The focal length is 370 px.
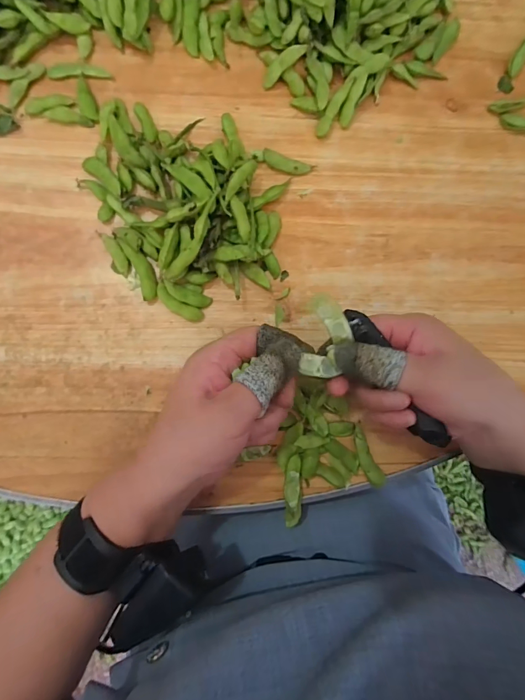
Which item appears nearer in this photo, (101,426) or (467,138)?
(101,426)

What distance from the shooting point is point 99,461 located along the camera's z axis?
0.968 feet

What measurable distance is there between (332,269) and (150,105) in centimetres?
20.7

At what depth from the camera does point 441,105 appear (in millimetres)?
330

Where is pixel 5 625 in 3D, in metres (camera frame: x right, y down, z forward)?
(-0.155, 0.166, 0.226)

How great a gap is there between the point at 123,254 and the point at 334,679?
11.81 inches

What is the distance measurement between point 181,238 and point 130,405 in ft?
0.455

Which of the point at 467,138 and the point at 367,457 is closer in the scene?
the point at 367,457

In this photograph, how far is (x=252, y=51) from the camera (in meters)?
0.323

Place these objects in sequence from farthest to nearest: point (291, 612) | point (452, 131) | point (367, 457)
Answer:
point (452, 131), point (367, 457), point (291, 612)

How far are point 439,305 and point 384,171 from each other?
12.5cm

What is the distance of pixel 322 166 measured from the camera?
0.319 metres

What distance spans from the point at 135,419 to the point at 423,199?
303mm

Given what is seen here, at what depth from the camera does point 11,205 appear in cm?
30.6

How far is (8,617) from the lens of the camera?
227 millimetres

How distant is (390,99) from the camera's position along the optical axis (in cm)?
32.7

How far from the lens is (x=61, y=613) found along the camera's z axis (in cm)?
22.4

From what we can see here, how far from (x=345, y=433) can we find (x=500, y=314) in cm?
16.8

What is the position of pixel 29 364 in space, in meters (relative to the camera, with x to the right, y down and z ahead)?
(-0.186, 0.011, 0.298)

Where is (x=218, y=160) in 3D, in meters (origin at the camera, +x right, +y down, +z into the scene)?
(-0.035, -0.149, 0.293)

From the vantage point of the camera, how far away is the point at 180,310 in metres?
0.300

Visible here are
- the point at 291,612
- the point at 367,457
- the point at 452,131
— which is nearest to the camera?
the point at 291,612
